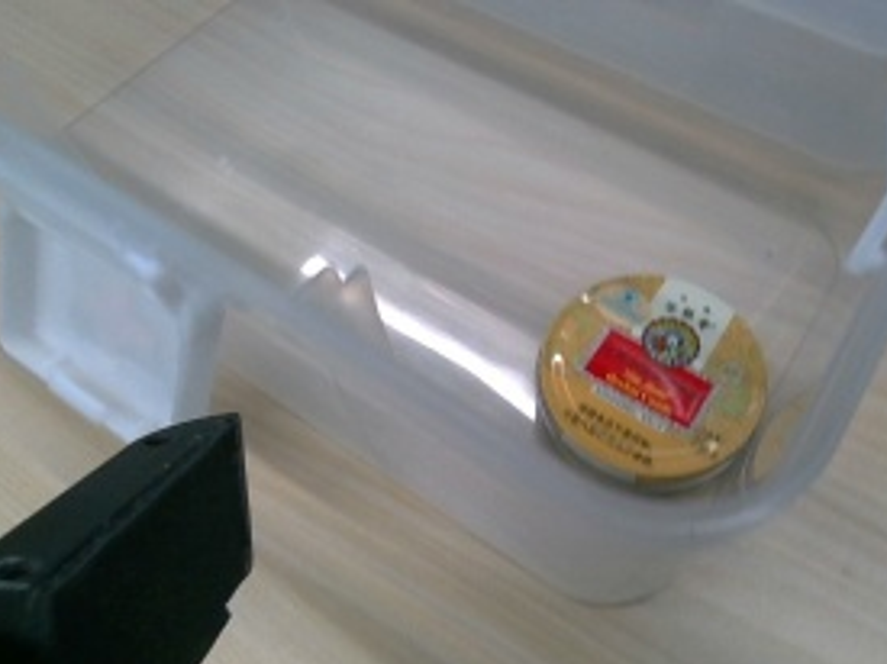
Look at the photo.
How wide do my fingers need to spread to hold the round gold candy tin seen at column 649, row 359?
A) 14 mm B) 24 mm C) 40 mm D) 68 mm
D
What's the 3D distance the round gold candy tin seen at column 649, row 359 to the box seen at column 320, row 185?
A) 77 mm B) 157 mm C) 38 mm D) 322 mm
B
